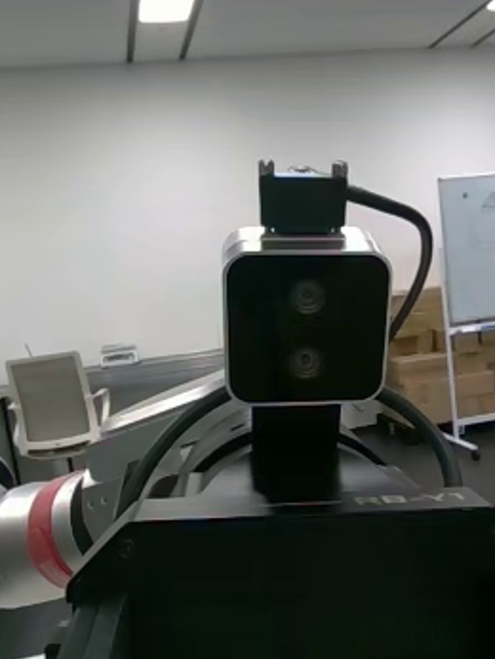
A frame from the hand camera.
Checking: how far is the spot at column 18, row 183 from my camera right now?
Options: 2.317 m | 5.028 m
5.028 m
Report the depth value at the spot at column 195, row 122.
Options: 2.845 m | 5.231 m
5.231 m
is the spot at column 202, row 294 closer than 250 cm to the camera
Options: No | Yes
No
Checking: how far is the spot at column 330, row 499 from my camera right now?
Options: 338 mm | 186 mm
186 mm
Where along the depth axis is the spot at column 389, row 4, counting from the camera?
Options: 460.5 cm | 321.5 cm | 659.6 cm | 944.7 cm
460.5 cm
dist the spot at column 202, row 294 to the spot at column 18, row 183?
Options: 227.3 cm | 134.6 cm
134.6 cm
